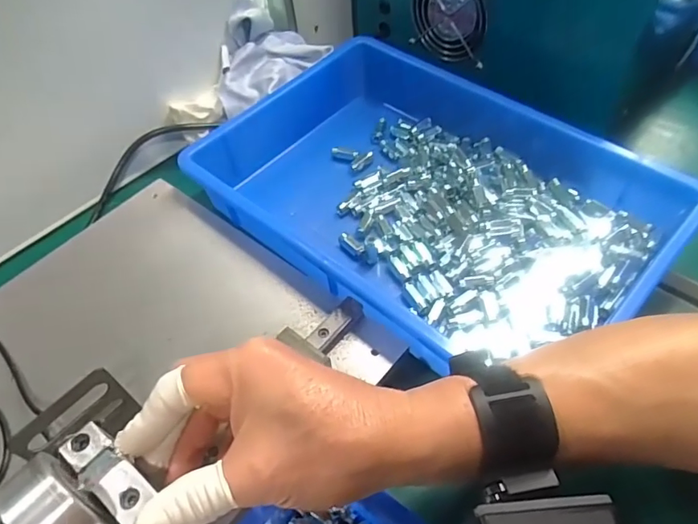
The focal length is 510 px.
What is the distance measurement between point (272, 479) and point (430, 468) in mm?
70

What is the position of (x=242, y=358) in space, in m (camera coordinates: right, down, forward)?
(-0.050, 0.045, 0.235)

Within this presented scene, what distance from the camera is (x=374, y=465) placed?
22.0cm

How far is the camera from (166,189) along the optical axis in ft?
1.56

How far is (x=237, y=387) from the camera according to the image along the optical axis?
9.13 inches

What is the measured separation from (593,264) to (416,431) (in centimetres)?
25.5

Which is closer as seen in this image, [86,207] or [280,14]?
[86,207]

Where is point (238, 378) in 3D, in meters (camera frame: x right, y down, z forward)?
(-0.051, 0.054, 0.232)

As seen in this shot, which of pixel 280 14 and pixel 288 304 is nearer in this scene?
pixel 288 304

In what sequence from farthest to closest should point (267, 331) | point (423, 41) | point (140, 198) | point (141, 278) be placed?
point (423, 41), point (140, 198), point (141, 278), point (267, 331)

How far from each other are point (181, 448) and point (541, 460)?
0.595 feet

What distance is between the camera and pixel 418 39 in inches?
21.34

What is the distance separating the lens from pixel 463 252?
1.369 feet

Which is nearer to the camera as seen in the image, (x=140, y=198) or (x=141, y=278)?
(x=141, y=278)

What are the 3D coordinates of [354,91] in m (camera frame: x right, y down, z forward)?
(0.005, -0.184, 0.562)

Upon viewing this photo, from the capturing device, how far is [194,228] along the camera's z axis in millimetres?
441

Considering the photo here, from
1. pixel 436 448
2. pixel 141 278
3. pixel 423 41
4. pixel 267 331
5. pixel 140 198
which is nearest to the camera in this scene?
pixel 436 448

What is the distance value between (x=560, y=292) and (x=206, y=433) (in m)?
0.28

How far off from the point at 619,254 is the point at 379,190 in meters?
0.21

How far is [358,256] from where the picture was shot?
43.7 centimetres

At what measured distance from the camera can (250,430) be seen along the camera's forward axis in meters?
0.23

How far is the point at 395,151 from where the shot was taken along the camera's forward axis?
51.3 cm

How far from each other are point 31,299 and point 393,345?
0.935ft
